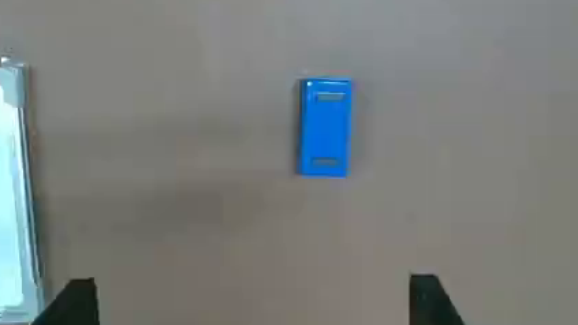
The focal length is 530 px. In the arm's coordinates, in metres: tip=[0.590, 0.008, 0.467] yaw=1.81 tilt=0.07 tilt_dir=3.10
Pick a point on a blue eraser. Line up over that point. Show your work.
Blue eraser: pixel (327, 99)
Going straight down, the gripper lands at: (274, 121)
Gap right in the image ≈ 0.058 m
Gap up in the image ≈ 0.028 m
Image right, in the arm's axes = (cos(yaw), sin(yaw)) = (cos(1.81), sin(1.81)) = (-0.237, 0.972)
Image up, in the arm's axes = (-sin(yaw), cos(yaw)) = (-0.972, -0.237)
Move = gap right × image right + gap up × image up = 0.058 × (-0.237, 0.972) + 0.028 × (-0.972, -0.237) = (-0.041, 0.050) m
New position = tip + move = (0.590, 0.008) + (-0.041, 0.050) = (0.549, 0.058) m
Distance to move = √((-0.041)² + 0.050²) = 0.065 m
Lined up already (within 0.02 m)? 0.065 ≥ 0.02, so no
